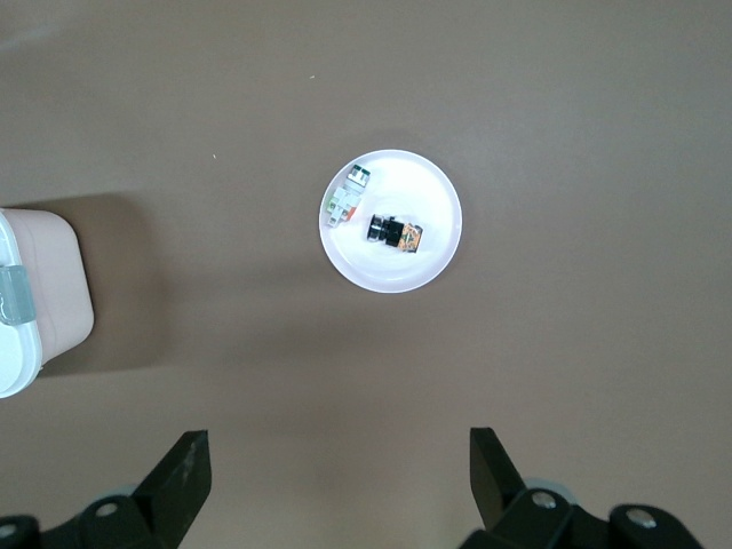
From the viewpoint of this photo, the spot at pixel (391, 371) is 62.2cm away.
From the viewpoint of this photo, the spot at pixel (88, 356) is 65.9cm away.
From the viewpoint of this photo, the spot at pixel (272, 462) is 66.1cm away.
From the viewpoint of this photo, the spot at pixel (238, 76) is 57.5cm away.
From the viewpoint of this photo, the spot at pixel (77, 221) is 62.6cm away.
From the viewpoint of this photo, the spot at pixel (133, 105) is 59.3cm away.
